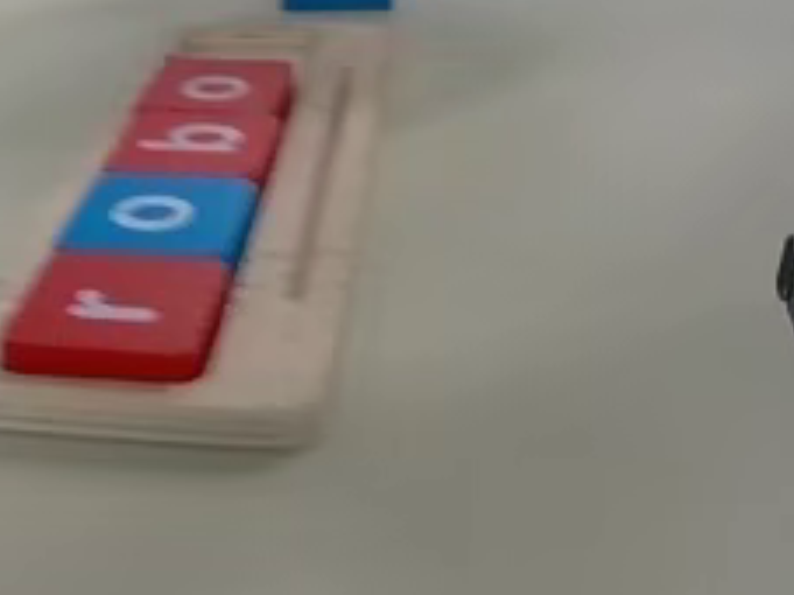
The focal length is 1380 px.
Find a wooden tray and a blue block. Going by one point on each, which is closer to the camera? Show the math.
Wooden tray: at (264, 397), depth ≈ 19.7 cm
Blue block: at (131, 215), depth ≈ 23.9 cm
Depths: 19.7 < 23.9
Answer: wooden tray
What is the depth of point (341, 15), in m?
0.356
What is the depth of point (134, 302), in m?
0.212
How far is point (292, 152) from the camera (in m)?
0.271
